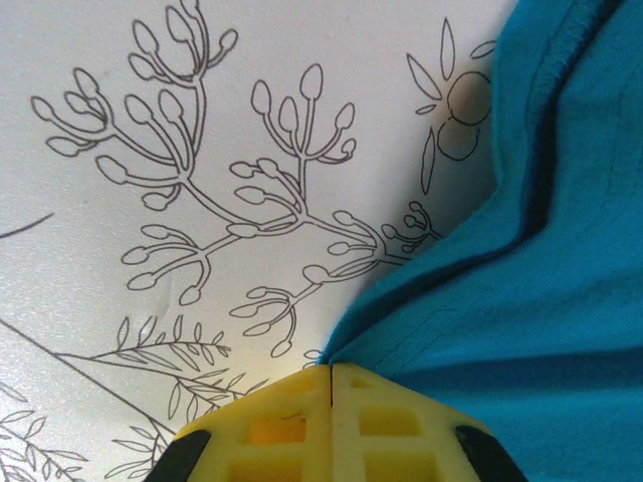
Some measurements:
* **point column 517, row 199 observed depth:** 8.4 cm
* **estimated depth of point column 131, row 162:** 6.7 cm
* **est. distance point column 517, row 199 to point column 131, row 162:** 7.7 cm
* **camera depth of point column 591, row 98:** 7.9 cm
* **point-to-point distance point column 27, row 40–point column 620, row 39:** 10.4 cm
